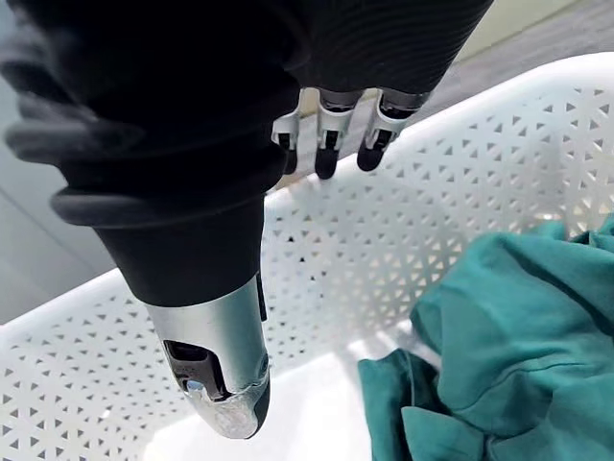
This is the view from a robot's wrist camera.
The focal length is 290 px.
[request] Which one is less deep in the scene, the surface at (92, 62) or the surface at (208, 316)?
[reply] Checking the surface at (92, 62) against the surface at (208, 316), the one with less depth is the surface at (92, 62).
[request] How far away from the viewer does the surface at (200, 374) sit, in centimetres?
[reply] The estimated depth of the surface at (200, 374) from the camera is 7.1cm.
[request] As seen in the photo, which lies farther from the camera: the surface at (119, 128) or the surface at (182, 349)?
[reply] Between the surface at (119, 128) and the surface at (182, 349), the one lying at greater depth is the surface at (182, 349).
